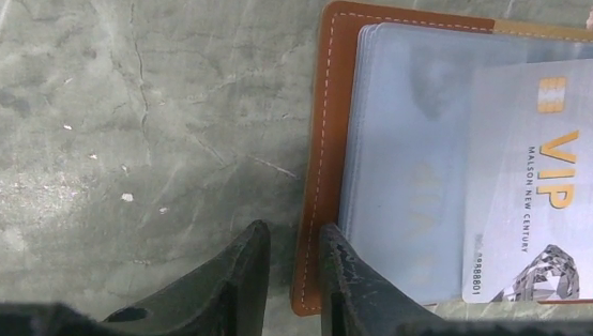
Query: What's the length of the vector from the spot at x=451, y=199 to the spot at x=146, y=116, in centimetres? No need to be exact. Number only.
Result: 10
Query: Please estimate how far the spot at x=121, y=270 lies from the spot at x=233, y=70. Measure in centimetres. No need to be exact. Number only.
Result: 7
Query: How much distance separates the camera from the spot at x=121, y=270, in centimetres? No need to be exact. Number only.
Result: 15
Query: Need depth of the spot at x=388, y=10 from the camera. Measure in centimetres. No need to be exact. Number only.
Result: 14
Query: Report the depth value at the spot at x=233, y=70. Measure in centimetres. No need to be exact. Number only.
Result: 14
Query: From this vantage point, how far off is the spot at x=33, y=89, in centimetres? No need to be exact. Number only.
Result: 13
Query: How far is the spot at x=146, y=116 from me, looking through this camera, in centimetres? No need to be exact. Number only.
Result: 13
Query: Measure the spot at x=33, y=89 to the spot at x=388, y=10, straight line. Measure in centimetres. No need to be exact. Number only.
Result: 10
